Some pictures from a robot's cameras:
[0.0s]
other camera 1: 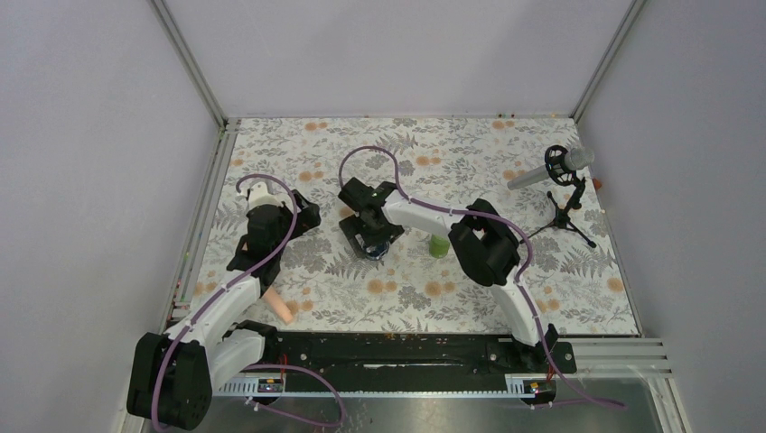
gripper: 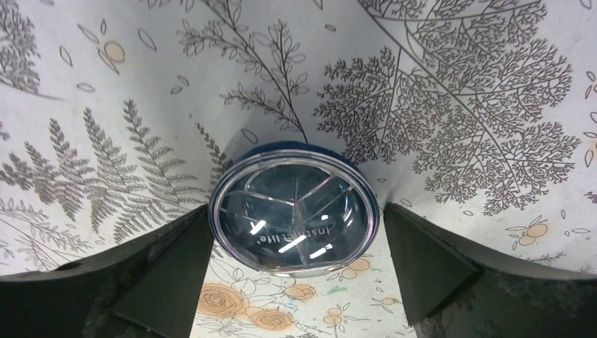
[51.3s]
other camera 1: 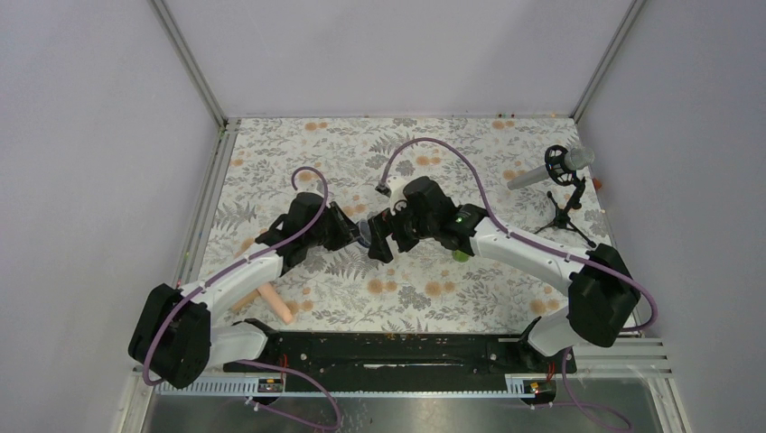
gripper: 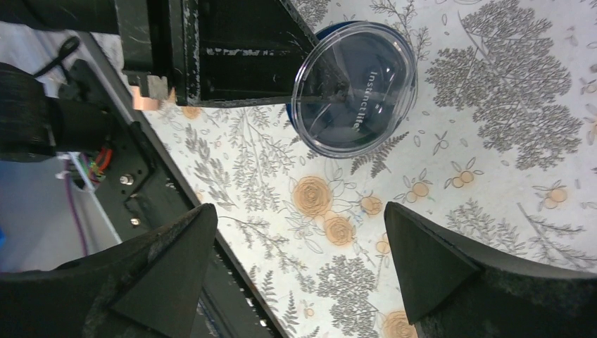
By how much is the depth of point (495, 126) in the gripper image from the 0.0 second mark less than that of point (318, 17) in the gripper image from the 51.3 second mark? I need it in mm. 158
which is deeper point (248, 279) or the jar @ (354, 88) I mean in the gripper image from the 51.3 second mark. point (248, 279)
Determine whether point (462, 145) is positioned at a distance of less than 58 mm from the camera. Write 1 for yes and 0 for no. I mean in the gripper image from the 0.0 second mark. 0
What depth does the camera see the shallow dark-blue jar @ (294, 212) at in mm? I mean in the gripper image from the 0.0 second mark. 138
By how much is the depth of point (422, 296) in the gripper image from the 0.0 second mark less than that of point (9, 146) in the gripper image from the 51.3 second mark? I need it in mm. 174
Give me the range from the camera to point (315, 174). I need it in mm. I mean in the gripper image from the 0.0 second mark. 131
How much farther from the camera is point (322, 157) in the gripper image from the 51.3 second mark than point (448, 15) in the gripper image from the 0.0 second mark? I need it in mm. 186
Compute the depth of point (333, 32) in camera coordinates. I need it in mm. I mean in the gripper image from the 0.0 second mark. 106
